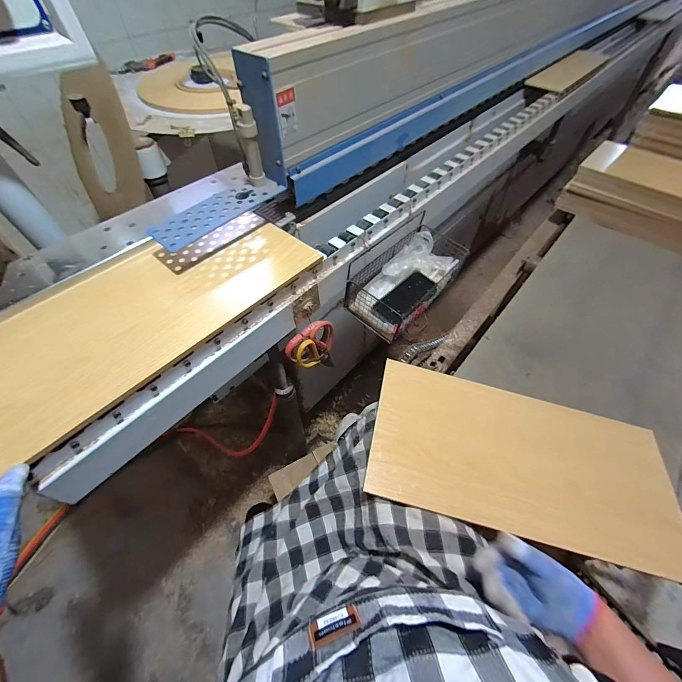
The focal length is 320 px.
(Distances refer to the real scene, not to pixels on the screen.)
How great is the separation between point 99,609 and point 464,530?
44.53 inches

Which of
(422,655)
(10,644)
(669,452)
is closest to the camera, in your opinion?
(422,655)

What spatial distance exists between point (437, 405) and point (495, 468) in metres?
0.129

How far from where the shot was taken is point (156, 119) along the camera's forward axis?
2.965ft

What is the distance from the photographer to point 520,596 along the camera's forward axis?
0.390 metres

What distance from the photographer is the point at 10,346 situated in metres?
0.404

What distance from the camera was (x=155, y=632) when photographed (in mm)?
947

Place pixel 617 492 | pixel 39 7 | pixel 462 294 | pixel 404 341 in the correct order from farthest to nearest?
pixel 462 294 > pixel 404 341 > pixel 617 492 > pixel 39 7

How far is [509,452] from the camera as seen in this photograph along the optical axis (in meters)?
0.532

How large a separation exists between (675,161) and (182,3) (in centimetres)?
236.8

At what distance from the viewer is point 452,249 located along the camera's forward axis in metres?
0.732

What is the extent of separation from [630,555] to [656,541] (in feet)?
0.191

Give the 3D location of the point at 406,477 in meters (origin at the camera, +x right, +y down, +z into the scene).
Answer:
(0.098, 0.203, 0.477)

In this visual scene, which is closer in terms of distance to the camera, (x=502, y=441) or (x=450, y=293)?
(x=502, y=441)

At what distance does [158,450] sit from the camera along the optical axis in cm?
118.9

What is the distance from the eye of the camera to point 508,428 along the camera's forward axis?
55.4 cm

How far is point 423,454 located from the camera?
50.2 cm

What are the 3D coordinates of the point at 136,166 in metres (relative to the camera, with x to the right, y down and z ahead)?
(-0.556, -0.474, 0.870)

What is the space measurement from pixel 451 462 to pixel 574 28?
5.616ft

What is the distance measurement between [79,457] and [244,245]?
1.320 ft

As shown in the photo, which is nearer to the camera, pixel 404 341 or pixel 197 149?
pixel 197 149

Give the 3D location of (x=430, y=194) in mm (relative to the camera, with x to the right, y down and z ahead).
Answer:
(202, -329, 723)

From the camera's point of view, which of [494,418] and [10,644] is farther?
[10,644]
